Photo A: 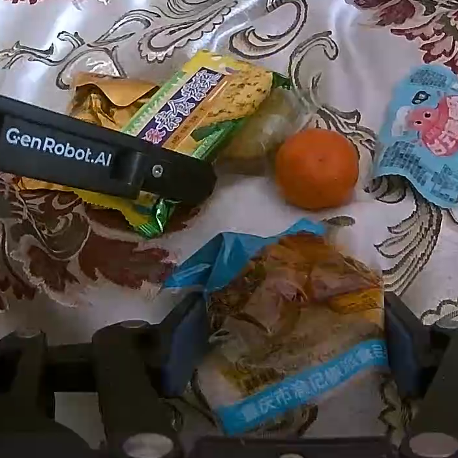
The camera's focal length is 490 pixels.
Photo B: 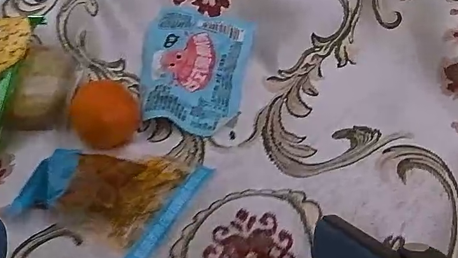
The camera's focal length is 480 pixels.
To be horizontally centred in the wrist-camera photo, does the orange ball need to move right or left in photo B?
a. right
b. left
a. right
